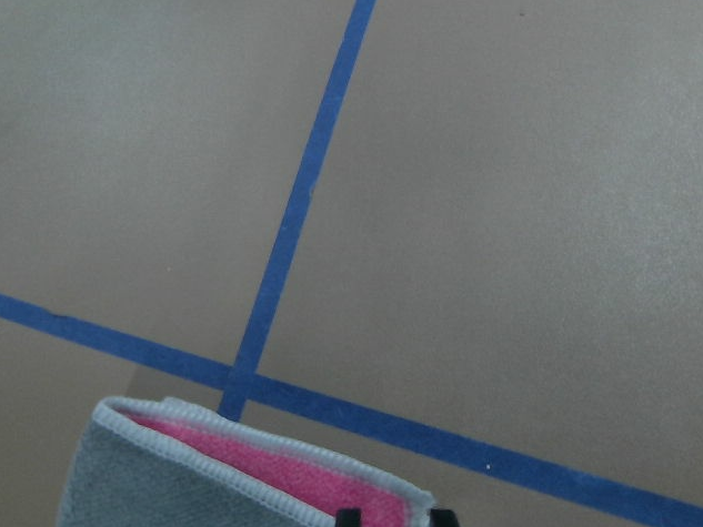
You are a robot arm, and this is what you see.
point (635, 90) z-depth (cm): 20.5
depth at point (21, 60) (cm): 28.8
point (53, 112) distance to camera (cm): 26.9
